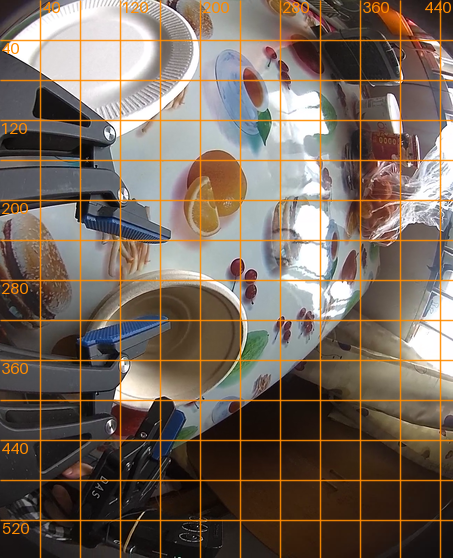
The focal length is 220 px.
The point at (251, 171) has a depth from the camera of 20 centimeters.
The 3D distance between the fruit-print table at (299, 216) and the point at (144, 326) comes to 24 centimeters.
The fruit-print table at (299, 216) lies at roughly 26 centimeters from the camera.
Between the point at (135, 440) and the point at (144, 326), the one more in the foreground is the point at (144, 326).
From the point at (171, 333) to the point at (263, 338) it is 16 centimeters.
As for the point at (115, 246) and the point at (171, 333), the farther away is the point at (171, 333).
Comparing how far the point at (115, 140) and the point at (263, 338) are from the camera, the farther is the point at (263, 338).
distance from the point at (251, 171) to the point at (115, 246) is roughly 15 centimeters
